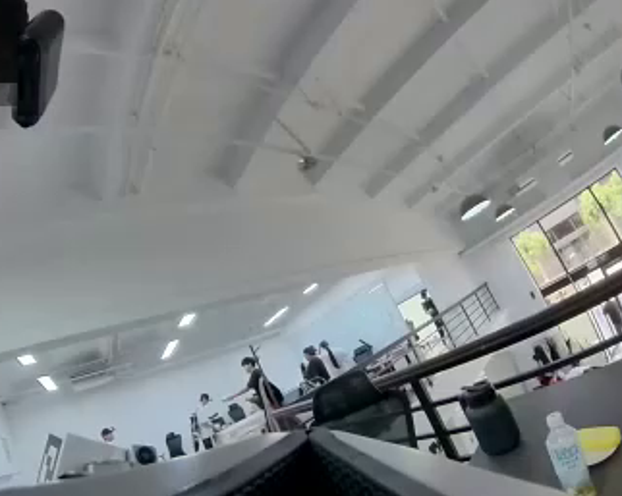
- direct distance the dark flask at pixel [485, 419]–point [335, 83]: 3.1 metres.
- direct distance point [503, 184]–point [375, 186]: 3.0 metres.
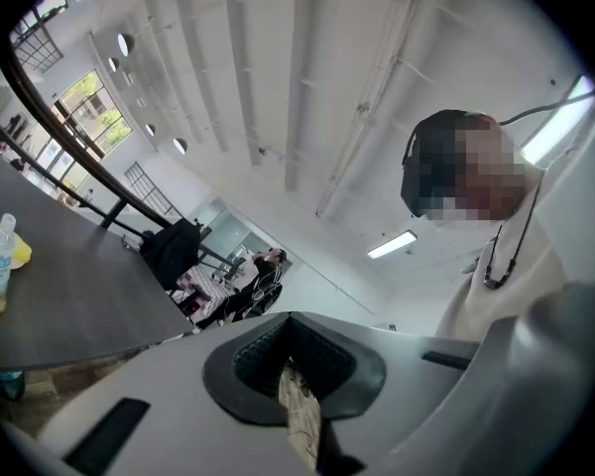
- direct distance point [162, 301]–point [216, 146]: 4.8 metres.
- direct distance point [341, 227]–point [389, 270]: 1.6 metres.
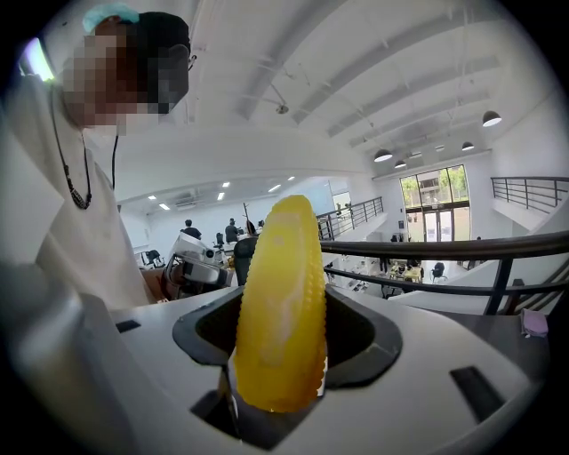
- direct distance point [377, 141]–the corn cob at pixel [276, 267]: 5.5 metres.
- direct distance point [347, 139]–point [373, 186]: 2.5 metres.
